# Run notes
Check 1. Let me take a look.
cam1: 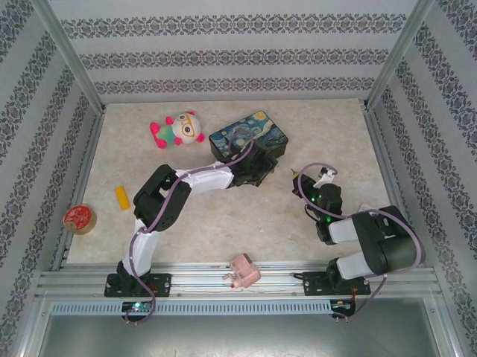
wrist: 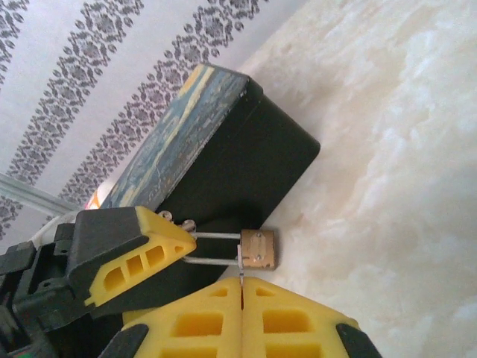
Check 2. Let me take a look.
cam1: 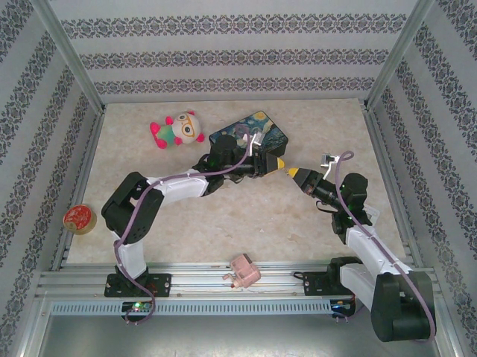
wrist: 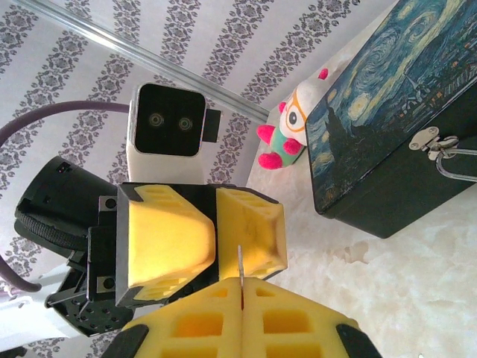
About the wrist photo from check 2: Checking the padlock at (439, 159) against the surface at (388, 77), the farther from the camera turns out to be the surface at (388, 77).
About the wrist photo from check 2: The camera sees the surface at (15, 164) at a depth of 73.8 centimetres.
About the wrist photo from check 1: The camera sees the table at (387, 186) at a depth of 17.7 centimetres.
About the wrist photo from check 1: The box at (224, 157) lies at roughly 21.2 centimetres from the camera.
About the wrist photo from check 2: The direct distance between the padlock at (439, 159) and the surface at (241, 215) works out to 17.5 centimetres.
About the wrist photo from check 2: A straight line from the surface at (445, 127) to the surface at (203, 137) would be 17.4 centimetres long.
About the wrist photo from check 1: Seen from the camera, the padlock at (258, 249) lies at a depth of 21.6 centimetres.
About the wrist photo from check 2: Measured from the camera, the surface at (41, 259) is 72.3 centimetres away.
